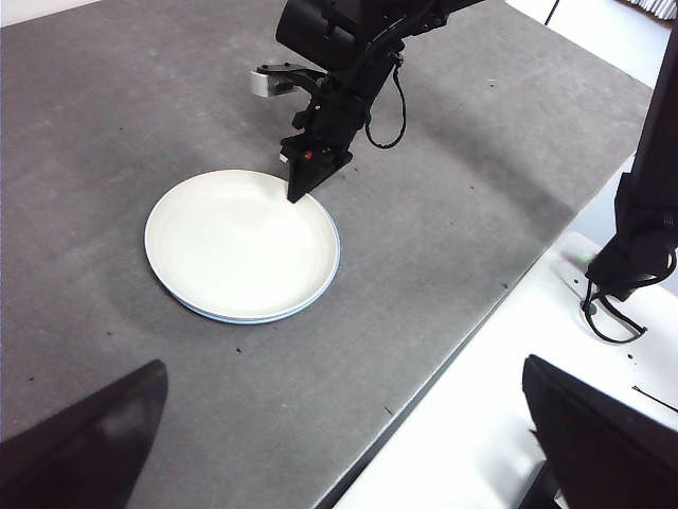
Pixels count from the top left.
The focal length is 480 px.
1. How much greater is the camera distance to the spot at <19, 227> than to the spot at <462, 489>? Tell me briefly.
About 87mm further away.
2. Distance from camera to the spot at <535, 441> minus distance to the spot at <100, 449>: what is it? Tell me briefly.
Around 376mm deeper.
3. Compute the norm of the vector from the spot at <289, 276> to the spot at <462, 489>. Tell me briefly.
Around 267mm, point to point.
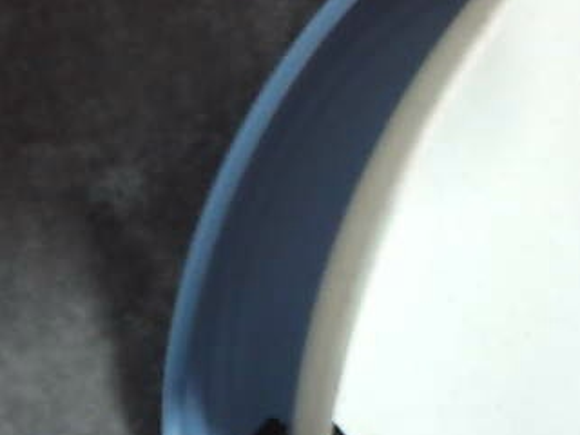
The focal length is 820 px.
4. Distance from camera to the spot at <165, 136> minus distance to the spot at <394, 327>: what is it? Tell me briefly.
Around 23mm deeper.
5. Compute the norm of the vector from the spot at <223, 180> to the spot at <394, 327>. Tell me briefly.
Around 44mm, point to point.
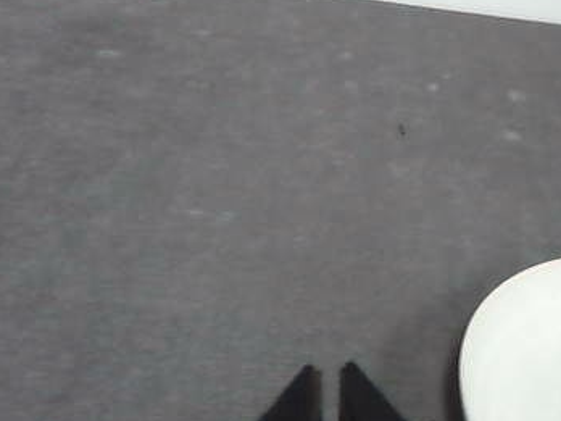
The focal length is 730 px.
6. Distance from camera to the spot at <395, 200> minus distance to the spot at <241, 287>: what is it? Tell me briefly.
Around 75mm deeper.
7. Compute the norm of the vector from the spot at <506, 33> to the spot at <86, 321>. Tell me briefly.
Around 511mm, point to point.
